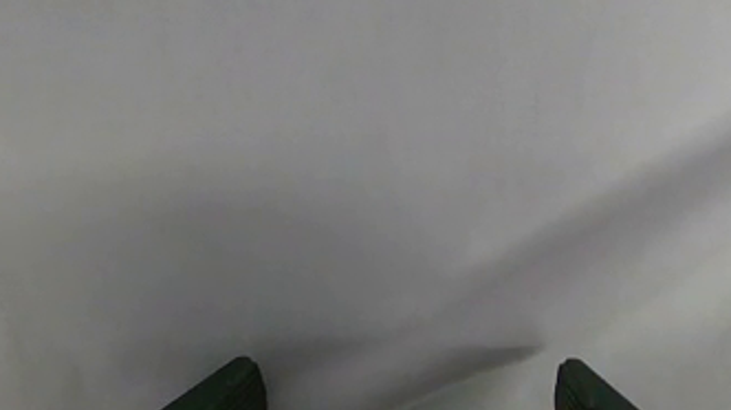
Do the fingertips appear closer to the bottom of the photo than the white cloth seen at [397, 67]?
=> Yes.
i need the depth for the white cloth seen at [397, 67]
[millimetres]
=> The white cloth sits about 145 mm away.
